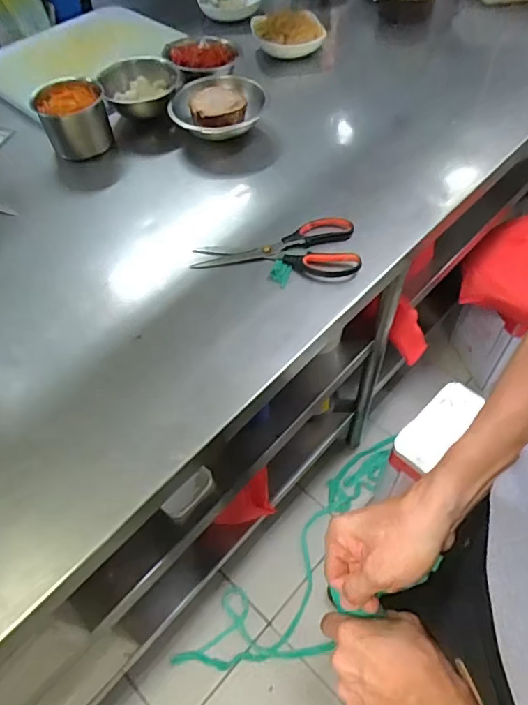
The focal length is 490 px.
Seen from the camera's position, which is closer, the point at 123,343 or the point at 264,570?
the point at 123,343

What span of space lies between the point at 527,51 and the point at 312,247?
102.3 cm

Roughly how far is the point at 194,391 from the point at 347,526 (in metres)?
0.265

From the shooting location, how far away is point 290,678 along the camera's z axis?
3.681ft

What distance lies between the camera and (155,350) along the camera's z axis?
0.636 meters

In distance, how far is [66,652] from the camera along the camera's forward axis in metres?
0.677

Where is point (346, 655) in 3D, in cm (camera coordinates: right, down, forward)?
(6.7, 24.8, 40.5)

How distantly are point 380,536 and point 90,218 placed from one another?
0.635 m

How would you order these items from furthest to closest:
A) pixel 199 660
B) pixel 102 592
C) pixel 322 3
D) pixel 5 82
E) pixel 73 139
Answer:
pixel 322 3 → pixel 199 660 → pixel 5 82 → pixel 73 139 → pixel 102 592

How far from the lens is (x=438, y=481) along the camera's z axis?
387 millimetres

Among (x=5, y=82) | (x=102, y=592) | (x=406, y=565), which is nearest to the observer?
(x=406, y=565)

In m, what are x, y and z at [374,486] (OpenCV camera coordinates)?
(0.308, 0.370, 1.366)

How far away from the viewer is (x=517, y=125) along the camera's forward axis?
1.400 metres

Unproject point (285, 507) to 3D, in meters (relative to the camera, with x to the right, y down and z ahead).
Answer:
(0.057, 0.411, 1.308)

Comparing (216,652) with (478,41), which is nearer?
(216,652)

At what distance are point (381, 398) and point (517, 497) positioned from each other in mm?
1147

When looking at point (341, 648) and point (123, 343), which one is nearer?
point (341, 648)

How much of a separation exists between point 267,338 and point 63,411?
0.887ft

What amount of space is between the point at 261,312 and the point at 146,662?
3.069 ft

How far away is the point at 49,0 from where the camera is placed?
85.10 inches

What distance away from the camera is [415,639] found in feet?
1.325

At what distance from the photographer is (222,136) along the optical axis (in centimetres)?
83.7

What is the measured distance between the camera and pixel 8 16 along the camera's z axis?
2.168m
